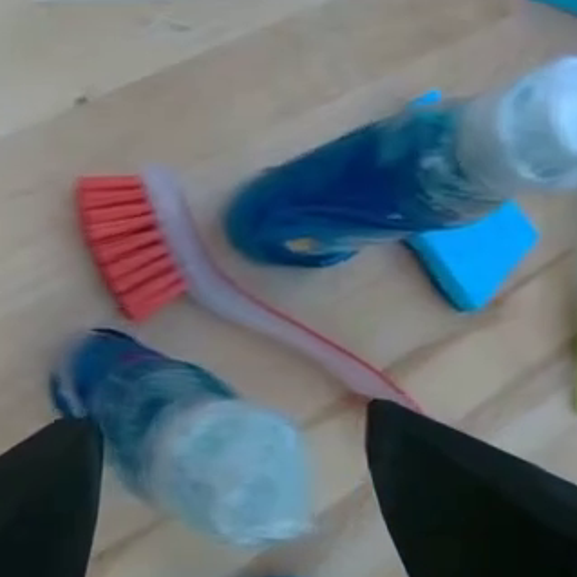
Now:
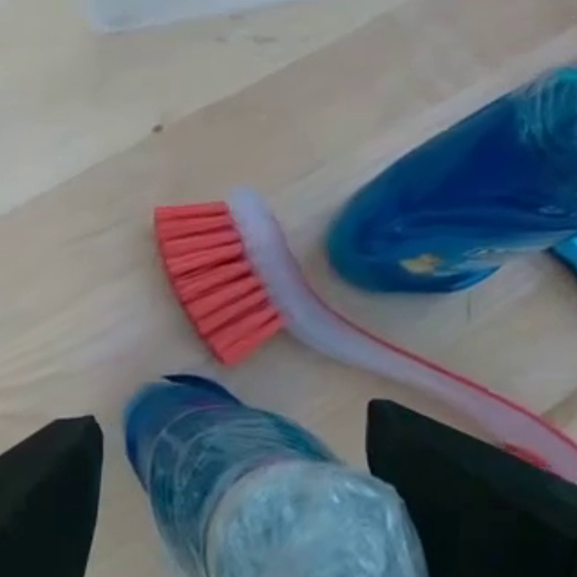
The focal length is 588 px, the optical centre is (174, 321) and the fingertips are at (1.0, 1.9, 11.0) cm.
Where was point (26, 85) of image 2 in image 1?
out of view
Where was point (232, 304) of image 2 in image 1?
[143, 268]
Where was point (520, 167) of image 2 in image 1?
[377, 182]
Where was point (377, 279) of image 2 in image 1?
[265, 253]
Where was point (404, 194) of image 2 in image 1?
[292, 191]
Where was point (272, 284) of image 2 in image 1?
[178, 253]
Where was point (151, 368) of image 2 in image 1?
[68, 319]
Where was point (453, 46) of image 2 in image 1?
[343, 54]
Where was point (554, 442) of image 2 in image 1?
[390, 393]
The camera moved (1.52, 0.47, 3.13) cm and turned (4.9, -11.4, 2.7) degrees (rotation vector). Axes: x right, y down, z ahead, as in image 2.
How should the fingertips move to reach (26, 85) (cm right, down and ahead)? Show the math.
Same point in image 1: out of view, so can't triangulate
Depth by eye ~ 24.6 cm
Right of the camera = (x - centre x) * depth / focal length = (26 - 174) * 24.6 / 588 = -6.2 cm
Down from the camera = (y - centre y) * depth / focal length = (85 - 321) * 24.6 / 588 = -9.9 cm
Offset = (right, down, depth) - fingertips = (-6.2, -9.9, 24.6) - (1.0, 1.9, 11.0) = (-7.2, -11.8, 13.6) cm
Is that point where the fingertips would close? no
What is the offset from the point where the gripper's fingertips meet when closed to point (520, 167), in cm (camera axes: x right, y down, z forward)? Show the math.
Same point in image 1: (377, 182)
Lens distortion: small
Corrected for the turn = (377, 182) rotated by (-4.9, 11.4, -2.7) degrees = (508, 211)
Shift in y = 211 - 167 = 44 px
Pixels from centre = 211 - 321 = -110 px
Depth = (focal length * move down - pixels from centre * move ahead) / shift = (588 * 0.47 - (-110) * 3.13) / 44 = (276.36 - (-344.3)) / 44 = 620.66 / 44 = 14.1 cm
Right of the camera = (x - centre x) * depth / focal length = (520 - 174) * 14.1 / 588 = 8.3 cm
Down from the camera = (y - centre y) * depth / focal length = (167 - 321) * 14.1 / 588 = -3.7 cm
Offset = (right, down, depth) - fingertips = (8.3, -3.7, 14.1) - (1.0, 1.9, 11.0) = (7.3, -5.6, 3.1) cm
Is that point where the fingertips would close? no
